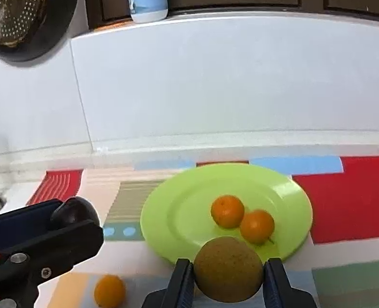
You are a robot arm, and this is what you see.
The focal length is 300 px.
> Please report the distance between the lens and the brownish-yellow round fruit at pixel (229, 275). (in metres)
0.10 metres
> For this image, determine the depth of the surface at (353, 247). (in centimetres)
30 centimetres
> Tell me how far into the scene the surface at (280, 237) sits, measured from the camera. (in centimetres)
32 centimetres
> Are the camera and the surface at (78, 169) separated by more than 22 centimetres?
yes
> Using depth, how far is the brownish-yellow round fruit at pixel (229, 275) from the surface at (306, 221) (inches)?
10 inches
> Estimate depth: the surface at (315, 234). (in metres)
0.33 metres
